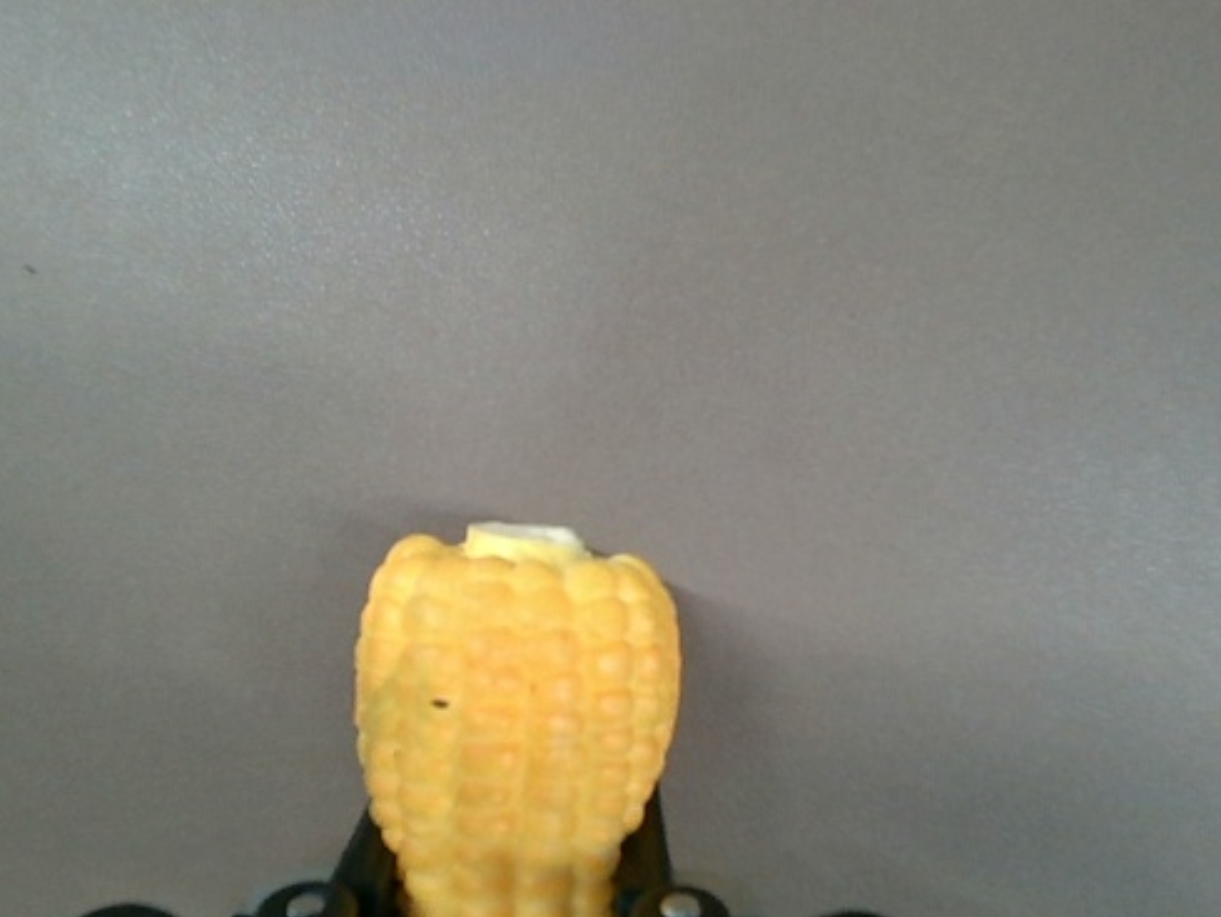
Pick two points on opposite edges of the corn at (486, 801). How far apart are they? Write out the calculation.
Physical size ≈ 3.7 cm
Edges: (372, 801), (646, 801)
Size in the image = 646 − 372 = 274 px
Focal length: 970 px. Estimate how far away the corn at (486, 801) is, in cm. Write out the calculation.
Distance = focal length × physical size / size in the image = 970 × 3.7 / 274 = 13.1 cm
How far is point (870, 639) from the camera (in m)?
0.166
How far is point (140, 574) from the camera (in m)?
0.172
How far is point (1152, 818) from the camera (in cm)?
16.5
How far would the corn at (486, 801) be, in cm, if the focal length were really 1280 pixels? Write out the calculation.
Distance = focal length × physical size / size in the image = 1280 × 3.7 / 274 = 17.3 cm
